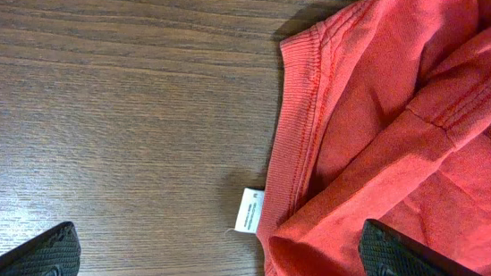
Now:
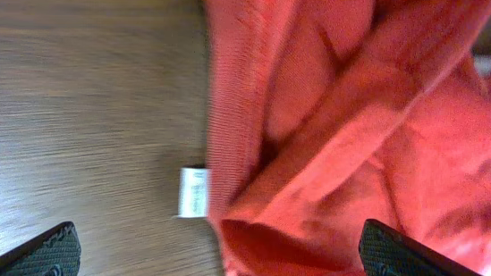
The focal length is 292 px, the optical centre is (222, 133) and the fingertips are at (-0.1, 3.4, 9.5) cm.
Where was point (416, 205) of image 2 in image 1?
[452, 253]
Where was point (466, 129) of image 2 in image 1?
out of view
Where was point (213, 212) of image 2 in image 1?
[262, 230]
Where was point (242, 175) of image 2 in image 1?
[292, 200]
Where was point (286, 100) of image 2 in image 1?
[338, 143]
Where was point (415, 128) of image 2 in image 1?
[451, 179]
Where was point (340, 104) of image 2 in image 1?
[383, 151]
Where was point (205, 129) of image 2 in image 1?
[268, 158]
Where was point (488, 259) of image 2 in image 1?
out of view
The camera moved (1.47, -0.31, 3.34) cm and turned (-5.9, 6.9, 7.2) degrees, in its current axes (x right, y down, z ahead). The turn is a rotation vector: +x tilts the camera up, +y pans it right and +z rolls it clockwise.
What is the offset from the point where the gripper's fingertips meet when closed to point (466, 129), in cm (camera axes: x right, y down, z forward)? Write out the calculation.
Same point in image 1: out of view, so can't triangulate
Depth ~ 16.5 cm
Right of the camera ~ 14.0 cm
Down from the camera ~ -0.3 cm
From the fingertips = (right, down, depth) - fingertips = (14.0, -0.3, 16.5) - (-0.1, 3.4, 9.5) = (14.1, -3.7, 7.0) cm
Between the fingers? no
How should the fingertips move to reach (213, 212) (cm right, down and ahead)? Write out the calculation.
Same point in image 1: (262, 230)
Lens distortion: small
Without the rotation = (262, 230) rotated by (5.9, -6.9, -7.2) degrees = (236, 193)
Shift in x = 236 - 213 = 23 px
Pixels from centre = 236 - 222 = 14 px
Depth = (focal length * move right - pixels from centre * move ahead) / shift = (292 * 1.47 - 14 * 3.34) / 23 = (429.24 - 46.76) / 23 = 382.48 / 23 = 16.6 cm
Right of the camera = (x - centre x) * depth / focal length = (213 - 222) * 16.6 / 292 = -0.5 cm
Down from the camera = (y - centre y) * depth / focal length = (212 - 133) * 16.6 / 292 = 4.5 cm
From the fingertips = (right, down, depth) - fingertips = (-0.5, 4.5, 16.6) - (-0.1, 3.4, 9.5) = (-0.4, 1.1, 7.1) cm
Between the fingers? no
